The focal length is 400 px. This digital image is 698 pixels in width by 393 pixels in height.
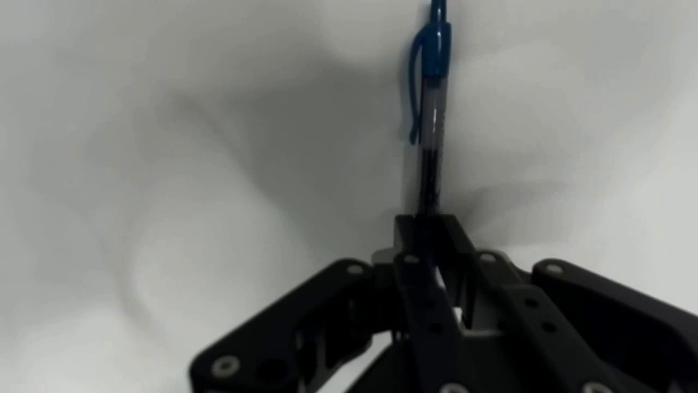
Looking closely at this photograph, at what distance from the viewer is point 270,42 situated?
0.527 ft

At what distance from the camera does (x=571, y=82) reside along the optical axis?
0.527 feet

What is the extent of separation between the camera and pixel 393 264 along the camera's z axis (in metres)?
0.13

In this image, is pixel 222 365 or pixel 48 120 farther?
pixel 48 120

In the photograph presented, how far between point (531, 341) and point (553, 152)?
0.11 meters

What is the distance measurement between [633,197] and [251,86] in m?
0.17

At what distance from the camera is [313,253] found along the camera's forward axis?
18.7 cm

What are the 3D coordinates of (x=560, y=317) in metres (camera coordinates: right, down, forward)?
(0.048, 0.028, 0.092)

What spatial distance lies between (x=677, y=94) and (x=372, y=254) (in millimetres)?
139

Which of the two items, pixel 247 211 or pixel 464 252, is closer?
pixel 464 252

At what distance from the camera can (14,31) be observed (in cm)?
16.3

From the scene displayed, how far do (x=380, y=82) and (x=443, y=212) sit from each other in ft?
0.21

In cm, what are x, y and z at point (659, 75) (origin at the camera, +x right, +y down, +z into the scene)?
(12.2, -4.9, 15.8)

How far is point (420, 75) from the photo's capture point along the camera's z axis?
0.16 meters

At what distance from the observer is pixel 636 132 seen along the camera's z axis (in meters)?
0.17

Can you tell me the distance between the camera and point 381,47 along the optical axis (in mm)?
160

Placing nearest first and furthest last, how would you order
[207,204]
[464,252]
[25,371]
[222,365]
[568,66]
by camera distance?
[222,365] → [464,252] → [568,66] → [207,204] → [25,371]
